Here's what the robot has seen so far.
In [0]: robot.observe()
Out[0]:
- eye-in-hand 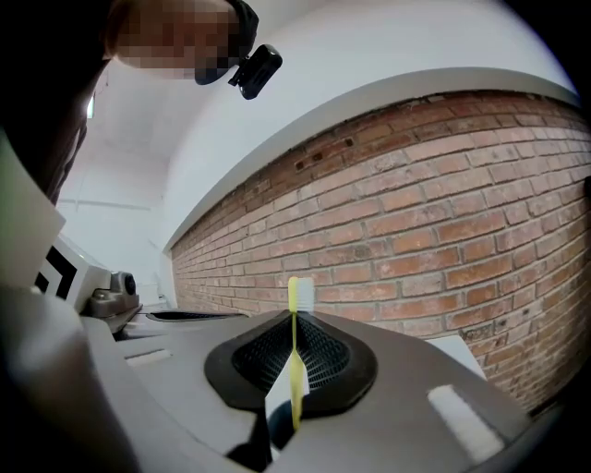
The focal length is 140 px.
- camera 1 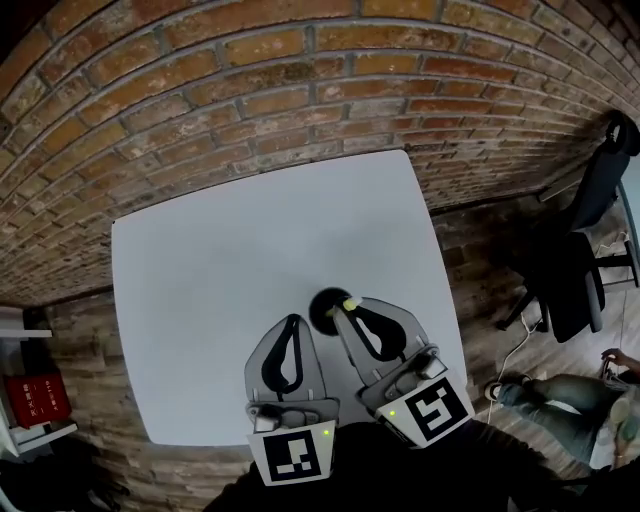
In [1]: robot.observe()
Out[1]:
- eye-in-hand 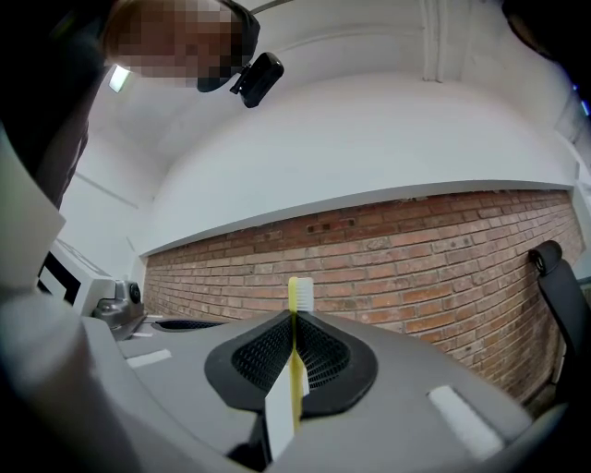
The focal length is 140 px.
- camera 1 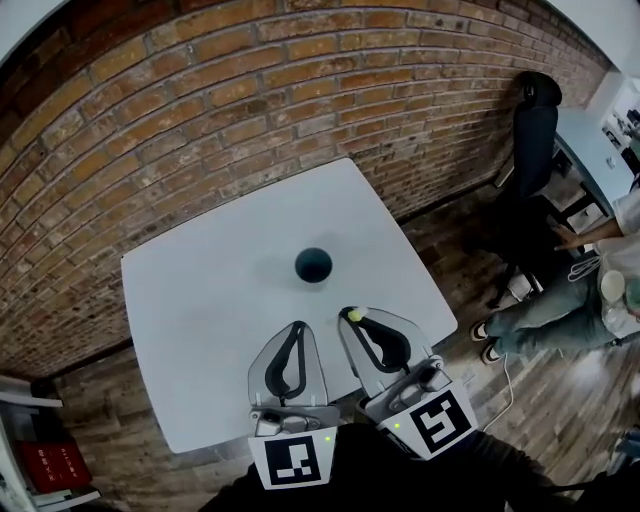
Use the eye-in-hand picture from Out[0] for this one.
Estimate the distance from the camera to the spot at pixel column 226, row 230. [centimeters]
73.3 centimeters.
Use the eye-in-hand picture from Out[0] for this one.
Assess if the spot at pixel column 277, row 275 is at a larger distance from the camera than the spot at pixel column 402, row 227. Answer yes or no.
Yes.
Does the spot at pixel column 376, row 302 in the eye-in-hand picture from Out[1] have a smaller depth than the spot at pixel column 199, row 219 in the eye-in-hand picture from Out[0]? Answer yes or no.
Yes.
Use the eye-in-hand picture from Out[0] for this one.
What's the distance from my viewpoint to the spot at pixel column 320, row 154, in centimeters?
43.5 centimeters.
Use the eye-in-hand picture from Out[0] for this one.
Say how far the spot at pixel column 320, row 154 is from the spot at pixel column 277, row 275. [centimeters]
46.6 centimeters.
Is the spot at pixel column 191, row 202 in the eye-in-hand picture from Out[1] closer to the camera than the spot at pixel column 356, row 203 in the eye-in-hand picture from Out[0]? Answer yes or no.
No.
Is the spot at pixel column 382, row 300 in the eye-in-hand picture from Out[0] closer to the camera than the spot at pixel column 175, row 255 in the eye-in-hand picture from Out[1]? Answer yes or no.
Yes.
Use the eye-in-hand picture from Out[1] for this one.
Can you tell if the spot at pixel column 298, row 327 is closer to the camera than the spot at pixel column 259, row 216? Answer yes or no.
Yes.
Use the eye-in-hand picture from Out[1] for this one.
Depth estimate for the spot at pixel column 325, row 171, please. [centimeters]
56.4 centimeters.
